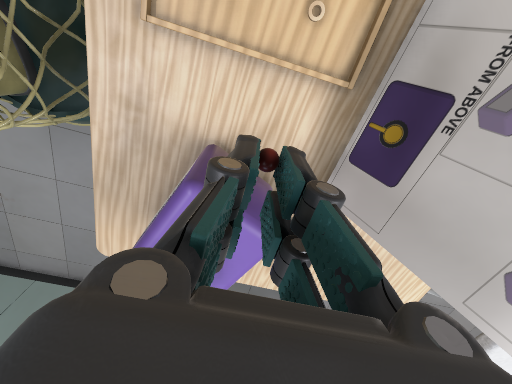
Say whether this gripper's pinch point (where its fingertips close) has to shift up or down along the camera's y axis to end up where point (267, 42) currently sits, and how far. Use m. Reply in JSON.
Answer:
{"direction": "up", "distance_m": 0.159}

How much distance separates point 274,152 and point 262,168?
0.036 ft

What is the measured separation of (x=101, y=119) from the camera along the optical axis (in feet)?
0.952

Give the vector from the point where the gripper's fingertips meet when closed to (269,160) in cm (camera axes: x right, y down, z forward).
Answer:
(0.5, -1.8, -0.2)

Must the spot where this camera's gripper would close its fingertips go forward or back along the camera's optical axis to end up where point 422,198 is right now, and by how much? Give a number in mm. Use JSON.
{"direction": "forward", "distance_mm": 101}

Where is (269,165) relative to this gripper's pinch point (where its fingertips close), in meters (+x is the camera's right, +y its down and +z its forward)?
(0.005, -0.015, -0.001)

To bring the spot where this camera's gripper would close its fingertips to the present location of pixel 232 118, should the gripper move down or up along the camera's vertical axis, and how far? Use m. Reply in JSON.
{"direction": "up", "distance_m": 0.092}

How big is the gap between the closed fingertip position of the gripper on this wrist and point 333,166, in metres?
0.219

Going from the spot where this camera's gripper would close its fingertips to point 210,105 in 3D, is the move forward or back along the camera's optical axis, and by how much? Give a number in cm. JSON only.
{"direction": "forward", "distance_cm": 15.3}

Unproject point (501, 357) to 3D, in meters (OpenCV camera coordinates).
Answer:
(0.423, 0.285, 0.401)

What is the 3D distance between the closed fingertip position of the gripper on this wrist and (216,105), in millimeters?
192

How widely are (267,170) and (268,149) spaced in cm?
1.2

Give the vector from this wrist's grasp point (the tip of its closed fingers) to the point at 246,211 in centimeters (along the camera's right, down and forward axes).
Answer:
(-1.2, 1.8, 9.1)

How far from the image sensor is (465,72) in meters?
0.204

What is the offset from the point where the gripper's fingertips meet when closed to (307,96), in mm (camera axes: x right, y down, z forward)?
(59, -114, 147)

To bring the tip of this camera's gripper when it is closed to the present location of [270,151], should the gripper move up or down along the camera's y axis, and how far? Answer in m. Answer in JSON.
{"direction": "up", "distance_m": 0.023}

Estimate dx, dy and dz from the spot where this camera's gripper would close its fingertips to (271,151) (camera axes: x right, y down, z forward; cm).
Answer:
(0.6, -2.3, 0.0)

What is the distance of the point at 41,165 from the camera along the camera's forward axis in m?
1.181

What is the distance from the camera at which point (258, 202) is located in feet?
0.831
